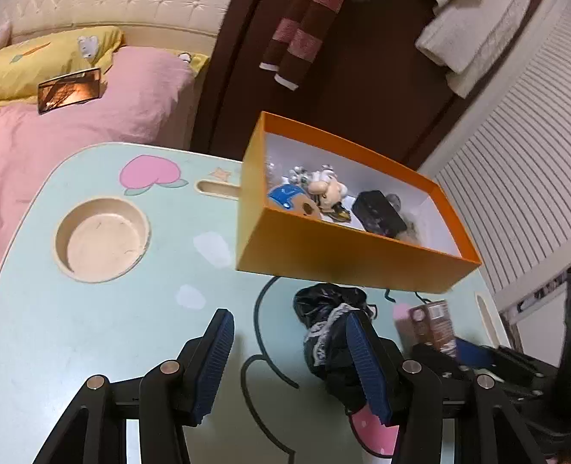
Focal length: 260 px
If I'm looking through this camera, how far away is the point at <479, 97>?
About 61.3 cm
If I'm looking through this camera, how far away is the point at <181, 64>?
About 56.0 cm
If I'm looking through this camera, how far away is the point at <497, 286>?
About 50.4 cm
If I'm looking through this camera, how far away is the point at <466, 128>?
About 69.2 cm
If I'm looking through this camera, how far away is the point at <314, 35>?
About 49.8 cm
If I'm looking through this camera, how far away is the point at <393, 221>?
About 26.2 cm
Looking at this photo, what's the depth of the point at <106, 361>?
About 10.7 cm
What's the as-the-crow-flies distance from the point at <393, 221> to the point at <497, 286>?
About 51.6 cm
